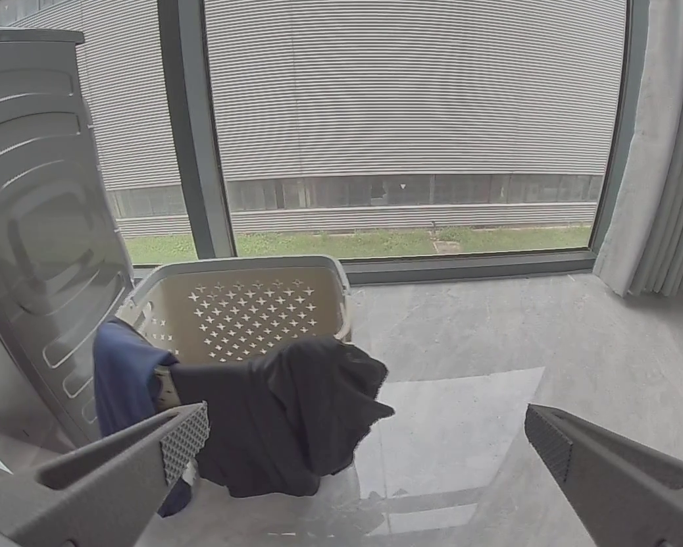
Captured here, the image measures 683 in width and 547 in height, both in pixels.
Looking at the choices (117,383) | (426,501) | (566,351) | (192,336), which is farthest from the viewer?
(566,351)

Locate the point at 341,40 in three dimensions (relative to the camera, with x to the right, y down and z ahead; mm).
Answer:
(-4, -675, 862)

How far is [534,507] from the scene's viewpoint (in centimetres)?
51.5

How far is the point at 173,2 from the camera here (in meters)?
0.665

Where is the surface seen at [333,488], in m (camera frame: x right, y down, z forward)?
(-0.018, 0.408, 0.601)

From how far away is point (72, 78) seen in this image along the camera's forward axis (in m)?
0.521

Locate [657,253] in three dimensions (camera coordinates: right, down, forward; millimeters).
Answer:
(1059, -39, 886)

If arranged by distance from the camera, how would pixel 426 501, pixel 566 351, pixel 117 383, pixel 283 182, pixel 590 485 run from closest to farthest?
pixel 590 485 < pixel 117 383 < pixel 426 501 < pixel 566 351 < pixel 283 182

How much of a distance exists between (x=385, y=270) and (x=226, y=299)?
632 millimetres

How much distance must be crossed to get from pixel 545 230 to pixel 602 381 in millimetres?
660

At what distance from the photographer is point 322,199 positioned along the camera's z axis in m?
1.127

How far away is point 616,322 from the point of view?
2.975ft

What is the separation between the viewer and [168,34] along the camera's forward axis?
2.322ft

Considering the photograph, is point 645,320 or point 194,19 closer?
point 194,19

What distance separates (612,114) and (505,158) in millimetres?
477

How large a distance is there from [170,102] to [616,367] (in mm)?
1413

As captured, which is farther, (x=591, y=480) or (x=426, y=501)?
(x=426, y=501)

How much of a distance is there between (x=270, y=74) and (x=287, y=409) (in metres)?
0.910

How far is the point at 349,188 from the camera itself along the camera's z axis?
110.7cm

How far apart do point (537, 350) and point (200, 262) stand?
875mm

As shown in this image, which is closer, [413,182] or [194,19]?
[194,19]

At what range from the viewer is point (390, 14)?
0.818 meters

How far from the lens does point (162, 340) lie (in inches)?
24.67
